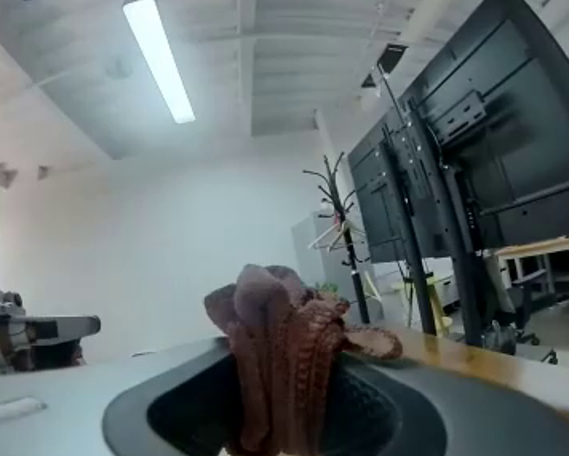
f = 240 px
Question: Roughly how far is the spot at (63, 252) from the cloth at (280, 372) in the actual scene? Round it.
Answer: Approx. 331 cm

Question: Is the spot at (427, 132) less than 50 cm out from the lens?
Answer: No

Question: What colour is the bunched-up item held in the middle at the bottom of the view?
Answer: It is a reddish brown.

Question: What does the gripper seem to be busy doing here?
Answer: It seems to be holding or moving a bunched-up piece of brown fabric over a table.

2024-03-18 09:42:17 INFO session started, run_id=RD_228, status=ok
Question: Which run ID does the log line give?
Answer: The run ID in the log line is RD_228.

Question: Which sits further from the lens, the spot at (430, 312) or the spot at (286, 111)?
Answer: The spot at (286, 111)

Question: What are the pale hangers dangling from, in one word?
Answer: Rack

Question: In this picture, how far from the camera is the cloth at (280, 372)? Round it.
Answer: Approx. 8 cm

